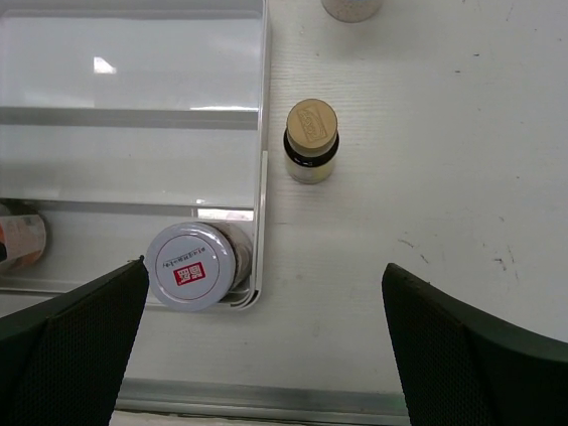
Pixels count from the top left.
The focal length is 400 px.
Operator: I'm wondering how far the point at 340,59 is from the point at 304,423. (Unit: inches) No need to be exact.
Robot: 14 inches
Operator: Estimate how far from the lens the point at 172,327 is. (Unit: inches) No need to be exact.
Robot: 15 inches
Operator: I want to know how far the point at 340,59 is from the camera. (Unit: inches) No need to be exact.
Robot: 14 inches
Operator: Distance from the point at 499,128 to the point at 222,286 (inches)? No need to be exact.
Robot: 11 inches
